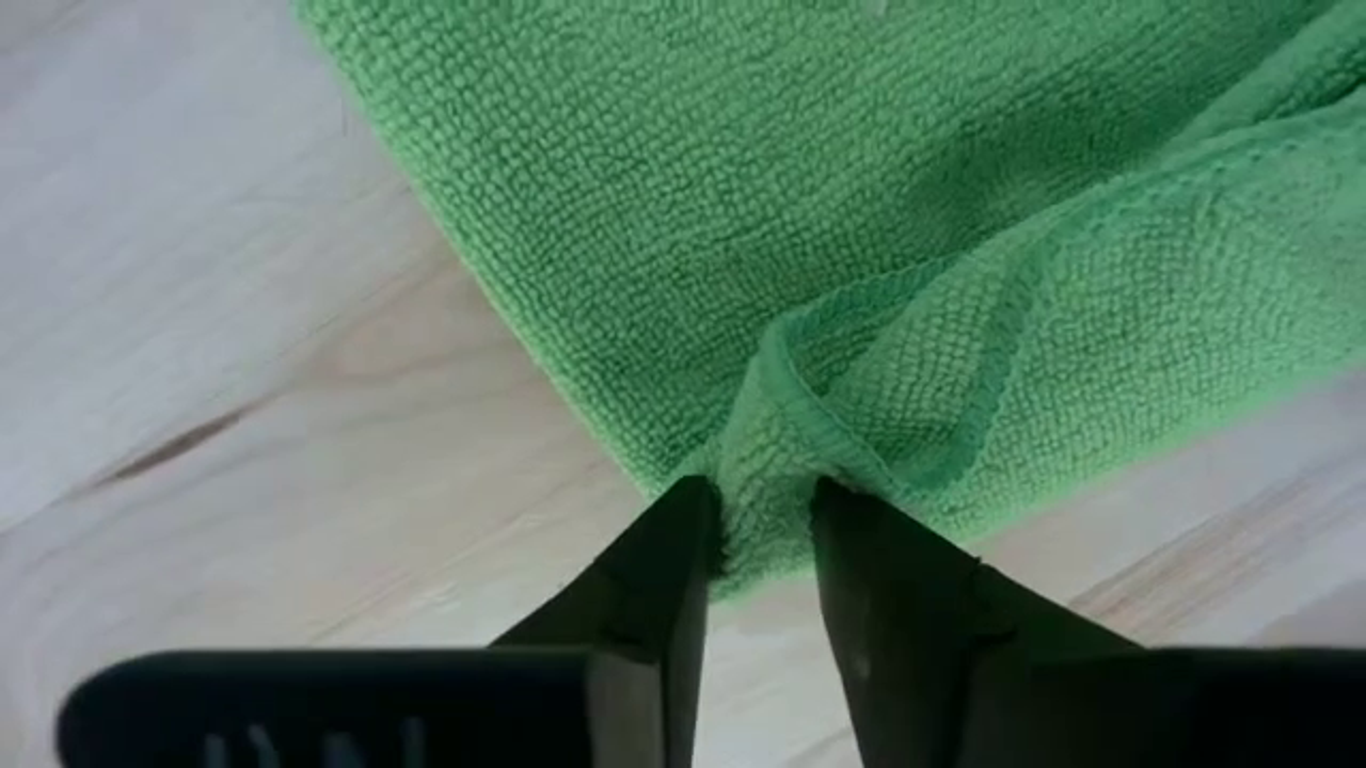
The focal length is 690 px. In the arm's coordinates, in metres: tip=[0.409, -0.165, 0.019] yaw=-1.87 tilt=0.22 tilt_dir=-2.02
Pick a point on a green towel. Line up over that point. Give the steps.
Green towel: pixel (912, 246)
Going straight down, the gripper lands at: (752, 511)
Gap right in the picture ≈ 0.031 m
Gap up in the picture ≈ 0.038 m
Picture right, in the arm's axes = (cos(yaw), sin(yaw)) = (cos(-1.87), sin(-1.87)) = (-0.295, -0.956)
Picture up, in the arm's axes = (-sin(yaw), cos(yaw)) = (0.956, -0.295)
Move = gap right × picture right + gap up × picture up = 0.031 × (-0.295, -0.956) + 0.038 × (0.956, -0.295) = (0.027, -0.041) m
Target = tip + move = (0.409, -0.165) + (0.027, -0.041) = (0.436, -0.206) m
Distance to move = √(0.027² + (-0.041)²) = 0.049 m
Lined up already (within 0.02 m)? 0.049 ≥ 0.02, so no
